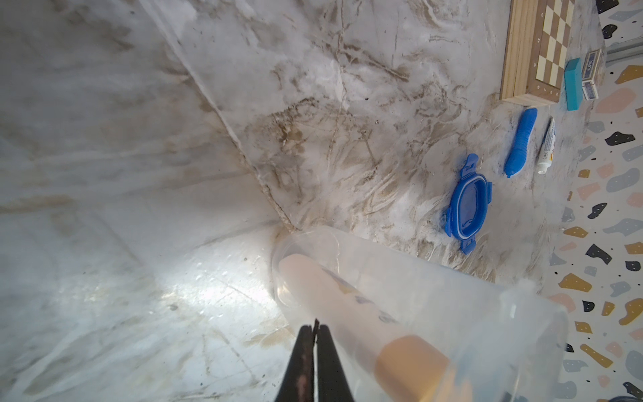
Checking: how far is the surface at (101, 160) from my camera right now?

11.2 cm, roughly.

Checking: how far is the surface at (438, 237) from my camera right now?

28.4 cm, roughly.

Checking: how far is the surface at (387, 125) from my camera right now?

20.9 cm, roughly.

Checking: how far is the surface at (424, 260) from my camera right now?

27.5 cm, roughly.

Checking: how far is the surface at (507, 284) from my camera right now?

44.0 cm, roughly.

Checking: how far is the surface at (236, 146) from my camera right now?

14.3 cm, roughly.

